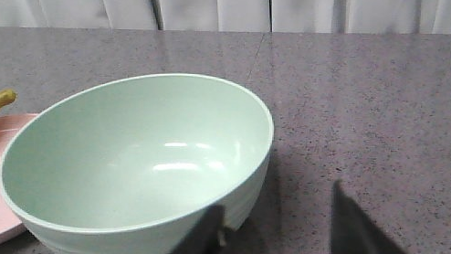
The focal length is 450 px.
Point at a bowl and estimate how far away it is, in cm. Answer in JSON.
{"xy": [117, 168], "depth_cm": 41.6}
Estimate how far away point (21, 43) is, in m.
0.76
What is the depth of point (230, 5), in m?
0.75
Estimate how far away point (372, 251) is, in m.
0.09
